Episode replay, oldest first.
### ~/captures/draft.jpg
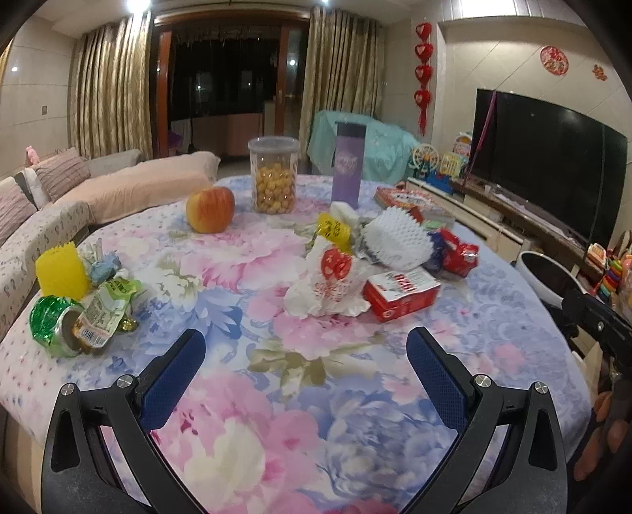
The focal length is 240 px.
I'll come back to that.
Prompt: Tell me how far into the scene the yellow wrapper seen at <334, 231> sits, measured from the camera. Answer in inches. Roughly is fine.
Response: 13

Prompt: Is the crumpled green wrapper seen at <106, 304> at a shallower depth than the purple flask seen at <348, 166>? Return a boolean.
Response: True

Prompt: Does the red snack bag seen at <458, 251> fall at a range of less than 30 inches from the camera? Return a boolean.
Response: True

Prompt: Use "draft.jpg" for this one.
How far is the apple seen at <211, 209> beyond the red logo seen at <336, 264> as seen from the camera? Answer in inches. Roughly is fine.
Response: 6

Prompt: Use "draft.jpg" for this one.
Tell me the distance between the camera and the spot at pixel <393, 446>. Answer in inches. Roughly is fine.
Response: 5

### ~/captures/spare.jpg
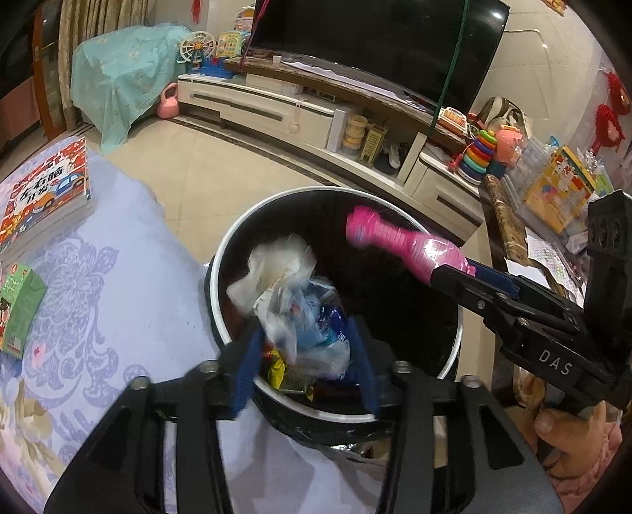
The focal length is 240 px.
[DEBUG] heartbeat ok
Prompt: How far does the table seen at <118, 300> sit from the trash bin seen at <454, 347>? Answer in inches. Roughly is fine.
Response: 10

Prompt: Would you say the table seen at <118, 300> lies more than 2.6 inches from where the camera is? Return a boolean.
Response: True

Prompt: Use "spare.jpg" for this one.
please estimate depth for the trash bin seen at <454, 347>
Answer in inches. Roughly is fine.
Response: 6

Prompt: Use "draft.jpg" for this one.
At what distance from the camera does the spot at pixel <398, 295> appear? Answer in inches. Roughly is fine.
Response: 10

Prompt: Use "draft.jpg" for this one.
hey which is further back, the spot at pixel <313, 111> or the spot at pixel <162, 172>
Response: spot at pixel <313, 111>

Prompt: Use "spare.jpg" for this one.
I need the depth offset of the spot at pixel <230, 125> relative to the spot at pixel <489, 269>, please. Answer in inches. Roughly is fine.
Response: 44

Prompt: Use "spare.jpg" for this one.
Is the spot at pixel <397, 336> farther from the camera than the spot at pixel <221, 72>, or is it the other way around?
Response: spot at pixel <221, 72>

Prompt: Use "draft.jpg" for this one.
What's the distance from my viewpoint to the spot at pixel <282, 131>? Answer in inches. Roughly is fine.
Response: 99

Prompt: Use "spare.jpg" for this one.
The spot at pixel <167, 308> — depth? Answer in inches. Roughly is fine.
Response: 6

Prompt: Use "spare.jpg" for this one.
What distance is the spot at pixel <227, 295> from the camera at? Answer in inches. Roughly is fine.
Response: 6

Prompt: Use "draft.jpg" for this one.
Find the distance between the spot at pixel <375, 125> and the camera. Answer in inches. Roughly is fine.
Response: 81

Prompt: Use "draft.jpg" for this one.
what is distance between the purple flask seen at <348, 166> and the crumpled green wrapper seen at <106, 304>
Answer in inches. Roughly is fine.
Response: 19

